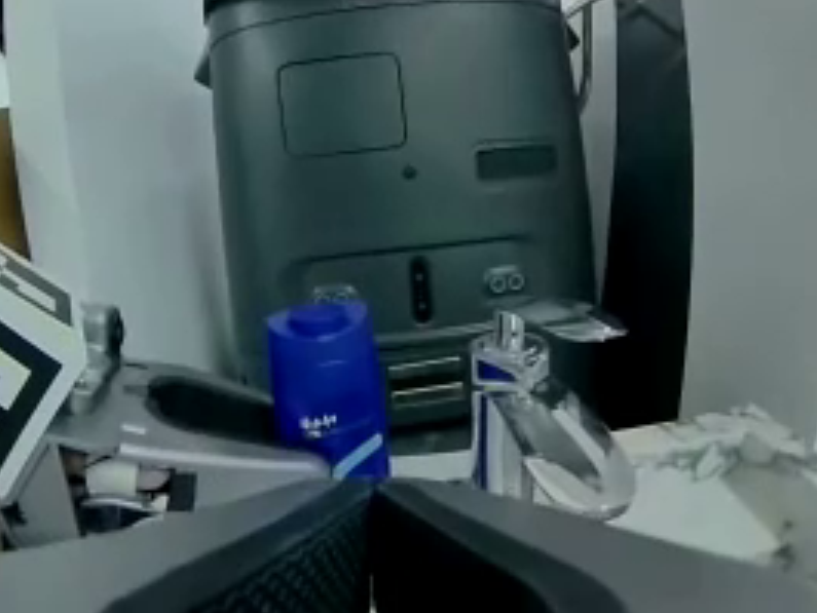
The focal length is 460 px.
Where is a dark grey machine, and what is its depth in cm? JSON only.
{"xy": [383, 72], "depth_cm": 56.6}
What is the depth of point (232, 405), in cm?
24.3
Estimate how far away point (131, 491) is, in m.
0.165
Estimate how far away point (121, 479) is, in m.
0.162
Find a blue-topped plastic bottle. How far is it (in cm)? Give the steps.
Pixel: (331, 392)
Endpoints: (276, 398), (383, 386)
Size in the image = √((383 − 276)² + (398 − 386)²) = 108 px
Physical size ≈ 5.2 cm
Distance = focal length × physical size ÷ size in the image = 460 × 5.2 ÷ 108 = 22.1 cm
